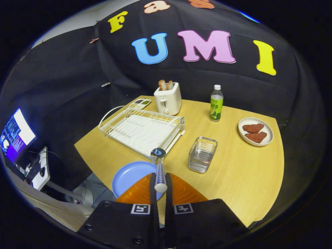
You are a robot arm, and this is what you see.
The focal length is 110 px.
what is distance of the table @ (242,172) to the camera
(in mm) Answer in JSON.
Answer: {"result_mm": 296}
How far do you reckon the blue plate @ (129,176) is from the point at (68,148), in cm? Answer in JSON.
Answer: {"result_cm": 91.7}
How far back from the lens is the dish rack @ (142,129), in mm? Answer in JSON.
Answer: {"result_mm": 567}
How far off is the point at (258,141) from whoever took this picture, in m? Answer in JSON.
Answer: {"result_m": 0.369}
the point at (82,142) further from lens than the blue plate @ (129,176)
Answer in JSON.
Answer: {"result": true}
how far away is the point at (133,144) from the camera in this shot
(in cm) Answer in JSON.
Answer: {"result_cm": 49.3}
